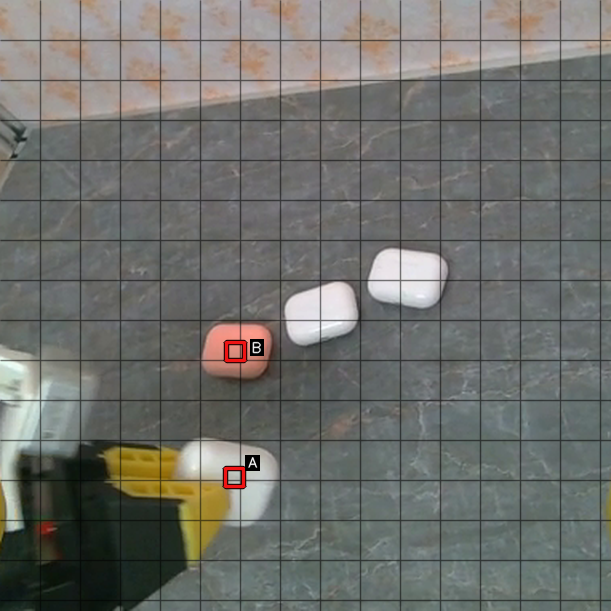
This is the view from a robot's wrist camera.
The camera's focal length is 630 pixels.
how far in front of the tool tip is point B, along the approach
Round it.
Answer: ~35 cm.
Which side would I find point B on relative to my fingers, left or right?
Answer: Left.
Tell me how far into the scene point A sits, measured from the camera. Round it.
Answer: ~34 cm.
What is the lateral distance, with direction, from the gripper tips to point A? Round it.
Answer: 4 cm left.
